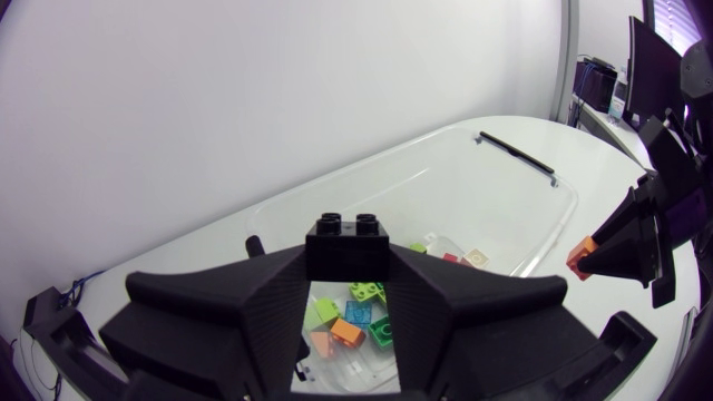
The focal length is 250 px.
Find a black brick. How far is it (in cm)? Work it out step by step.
Position in the image: (348, 241)
Endpoints: (305, 247), (389, 247)
Apparent size = 389 − 305 = 84 px
Real size ≈ 3.3 cm
Depth = focal length × real size / apparent size = 250 × 3.3 / 84 = 9.8 cm
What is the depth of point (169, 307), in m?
0.036
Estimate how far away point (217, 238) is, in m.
0.437
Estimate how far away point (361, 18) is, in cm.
43.1
